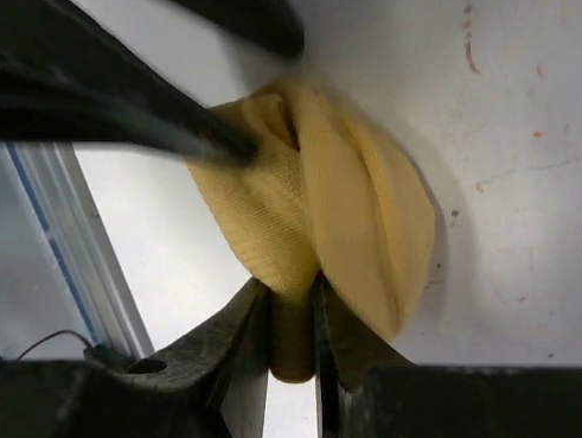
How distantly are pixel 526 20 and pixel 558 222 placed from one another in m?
0.041

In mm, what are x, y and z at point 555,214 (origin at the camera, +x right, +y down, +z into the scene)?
(56, -1, 96)

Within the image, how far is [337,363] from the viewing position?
0.249 feet

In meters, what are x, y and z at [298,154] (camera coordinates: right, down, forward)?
(0.002, -0.016, 0.115)

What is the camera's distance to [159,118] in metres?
0.087

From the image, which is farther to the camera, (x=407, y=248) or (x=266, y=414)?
(x=266, y=414)

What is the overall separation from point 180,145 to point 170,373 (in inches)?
1.78

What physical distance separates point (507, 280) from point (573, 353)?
0.072 ft

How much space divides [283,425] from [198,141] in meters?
0.158

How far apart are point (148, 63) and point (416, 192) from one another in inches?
4.53

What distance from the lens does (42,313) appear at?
0.411 m

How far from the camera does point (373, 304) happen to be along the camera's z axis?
110mm

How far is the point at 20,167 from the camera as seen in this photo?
11.82 inches

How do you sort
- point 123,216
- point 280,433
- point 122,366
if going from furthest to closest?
point 122,366 → point 123,216 → point 280,433

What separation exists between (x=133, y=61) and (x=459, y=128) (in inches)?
2.72

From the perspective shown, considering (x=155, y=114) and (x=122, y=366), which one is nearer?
(x=155, y=114)

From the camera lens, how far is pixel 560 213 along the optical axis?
0.313ft

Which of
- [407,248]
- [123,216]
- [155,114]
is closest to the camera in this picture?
[155,114]

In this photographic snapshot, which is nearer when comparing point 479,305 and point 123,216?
point 479,305

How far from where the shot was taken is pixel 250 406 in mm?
92

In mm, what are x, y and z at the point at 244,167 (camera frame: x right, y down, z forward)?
(-11, -12, 115)

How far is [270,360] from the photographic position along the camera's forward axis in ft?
0.423

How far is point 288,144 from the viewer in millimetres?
118
